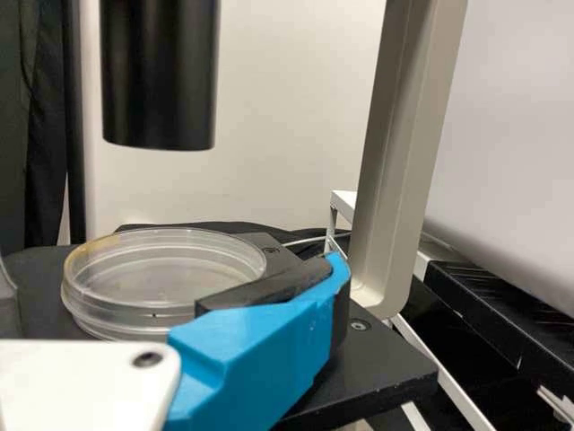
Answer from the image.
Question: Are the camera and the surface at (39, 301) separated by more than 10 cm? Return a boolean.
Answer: true

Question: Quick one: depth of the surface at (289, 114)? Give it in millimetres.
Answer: 942 mm

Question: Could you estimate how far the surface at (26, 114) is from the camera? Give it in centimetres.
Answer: 77.6 cm

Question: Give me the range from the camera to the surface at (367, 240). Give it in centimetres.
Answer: 25.7 cm

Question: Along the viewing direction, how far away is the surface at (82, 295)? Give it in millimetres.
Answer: 159 mm

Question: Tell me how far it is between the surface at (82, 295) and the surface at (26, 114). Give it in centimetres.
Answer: 77.5 cm

